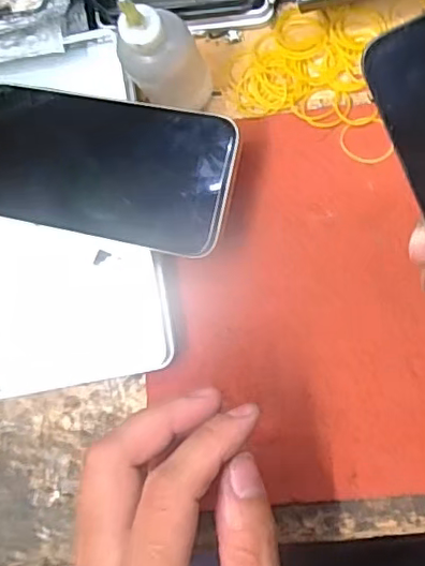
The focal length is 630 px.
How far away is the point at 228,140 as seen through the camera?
299 millimetres

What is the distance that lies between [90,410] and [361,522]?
0.154m

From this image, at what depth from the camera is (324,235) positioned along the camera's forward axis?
0.332 m

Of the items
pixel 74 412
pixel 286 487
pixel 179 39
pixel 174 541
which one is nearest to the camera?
pixel 174 541

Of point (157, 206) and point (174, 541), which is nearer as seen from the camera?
point (174, 541)

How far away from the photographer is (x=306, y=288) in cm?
33.3

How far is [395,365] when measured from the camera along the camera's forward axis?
1.062 feet

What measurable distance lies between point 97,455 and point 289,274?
0.445ft

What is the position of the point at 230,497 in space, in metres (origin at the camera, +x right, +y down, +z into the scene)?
(0.008, 0.083, 0.257)

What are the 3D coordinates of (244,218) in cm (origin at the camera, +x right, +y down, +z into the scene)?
(1.8, -3.6, 34.0)

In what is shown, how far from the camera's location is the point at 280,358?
0.335 metres

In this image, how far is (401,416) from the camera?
0.322 m

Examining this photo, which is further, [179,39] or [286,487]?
[286,487]

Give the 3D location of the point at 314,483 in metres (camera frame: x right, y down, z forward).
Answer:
(0.053, 0.100, 0.325)

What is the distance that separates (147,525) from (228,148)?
0.164m

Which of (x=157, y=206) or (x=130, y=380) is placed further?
(x=130, y=380)

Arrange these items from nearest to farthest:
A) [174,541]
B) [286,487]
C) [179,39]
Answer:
[174,541] < [179,39] < [286,487]

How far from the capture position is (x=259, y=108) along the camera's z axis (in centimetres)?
34.2

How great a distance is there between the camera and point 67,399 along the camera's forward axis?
0.361 meters

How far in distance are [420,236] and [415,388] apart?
0.431 feet

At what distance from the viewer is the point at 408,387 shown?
322mm

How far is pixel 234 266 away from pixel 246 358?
0.049m

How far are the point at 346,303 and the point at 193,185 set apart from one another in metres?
0.102
